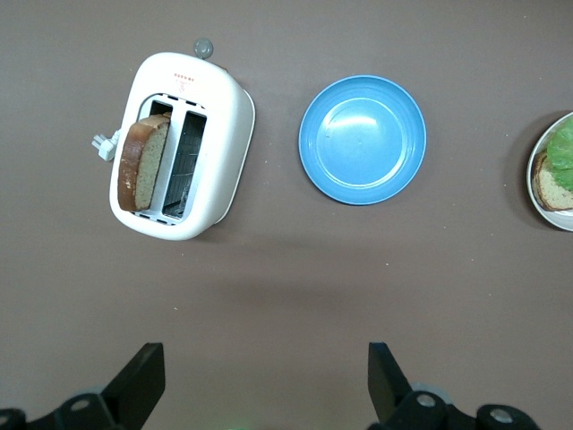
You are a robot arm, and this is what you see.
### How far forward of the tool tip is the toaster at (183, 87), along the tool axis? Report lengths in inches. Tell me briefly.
Roughly 9.9 in ahead of the tips.

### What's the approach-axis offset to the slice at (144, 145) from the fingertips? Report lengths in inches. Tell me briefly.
About 7.9 in.

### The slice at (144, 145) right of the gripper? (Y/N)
N

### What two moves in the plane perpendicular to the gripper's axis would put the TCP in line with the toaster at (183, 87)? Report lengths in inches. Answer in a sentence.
Shift 4.4 in left and 7.6 in up.

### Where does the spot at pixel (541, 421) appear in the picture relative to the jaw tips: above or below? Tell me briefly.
In the picture, the spot at pixel (541, 421) is below the jaw tips.

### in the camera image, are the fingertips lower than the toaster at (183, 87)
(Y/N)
Y.

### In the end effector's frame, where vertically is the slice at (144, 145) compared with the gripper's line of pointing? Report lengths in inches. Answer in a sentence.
I'd say 4.7 in up.

